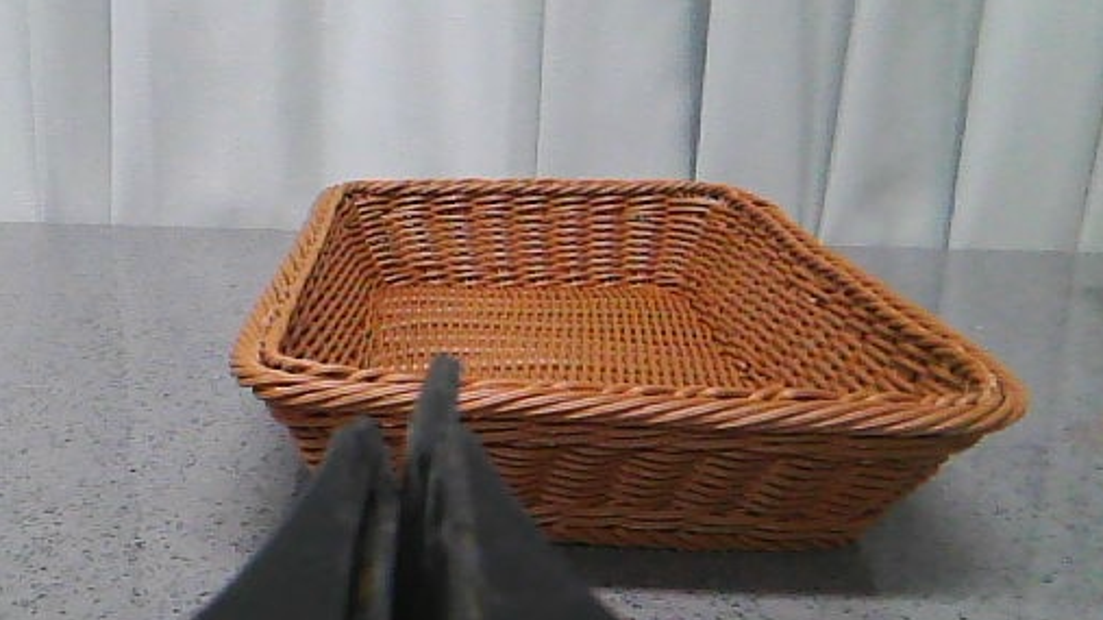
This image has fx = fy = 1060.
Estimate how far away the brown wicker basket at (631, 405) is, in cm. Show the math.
Actual span ≈ 24.0 cm
Edges: (236, 344), (1016, 380)
Span in pixels = √((1016 − 236)² + (380 − 344)²) = 781 px
Distance from the camera = focal length × actual span / span in pixels = 1060 × 24.0 / 781 = 32.6 cm
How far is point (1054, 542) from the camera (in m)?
0.36
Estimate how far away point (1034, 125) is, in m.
0.77
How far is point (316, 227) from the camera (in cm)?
52.1
